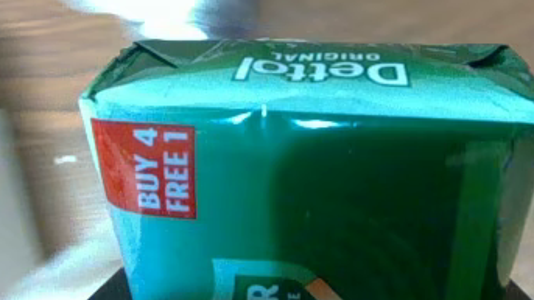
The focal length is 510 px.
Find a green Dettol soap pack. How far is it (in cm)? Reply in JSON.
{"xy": [321, 167], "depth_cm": 5.6}
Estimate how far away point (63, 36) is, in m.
0.35
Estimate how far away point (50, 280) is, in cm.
37.1
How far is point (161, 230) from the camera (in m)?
0.06
